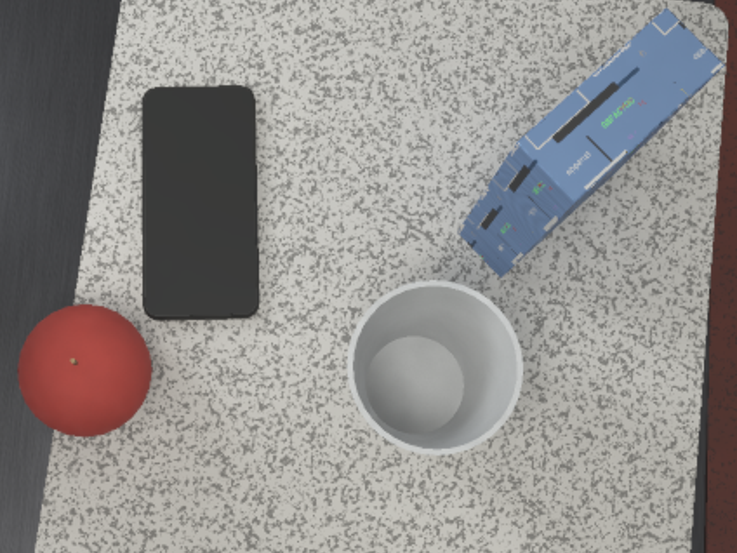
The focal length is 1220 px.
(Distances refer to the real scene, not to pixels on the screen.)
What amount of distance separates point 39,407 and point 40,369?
2.2 cm

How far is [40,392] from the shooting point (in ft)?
2.12

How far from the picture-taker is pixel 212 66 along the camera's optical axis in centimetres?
75.5

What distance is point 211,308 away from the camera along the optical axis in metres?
0.72

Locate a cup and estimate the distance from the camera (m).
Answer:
(435,367), 0.726 m

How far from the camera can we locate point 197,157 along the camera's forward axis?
735 mm

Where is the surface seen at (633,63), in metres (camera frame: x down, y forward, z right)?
(-0.098, 0.581, 0.122)

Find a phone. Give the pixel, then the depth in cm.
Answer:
[199, 204], 72.9 cm

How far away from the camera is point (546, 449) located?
2.382 ft

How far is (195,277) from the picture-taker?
72.0cm

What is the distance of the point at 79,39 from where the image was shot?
29.61 inches

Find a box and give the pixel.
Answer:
(588, 139)

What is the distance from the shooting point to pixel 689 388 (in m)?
0.74

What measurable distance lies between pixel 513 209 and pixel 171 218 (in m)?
0.21

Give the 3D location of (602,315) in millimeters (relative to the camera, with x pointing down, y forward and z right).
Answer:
(24, 744, 139)
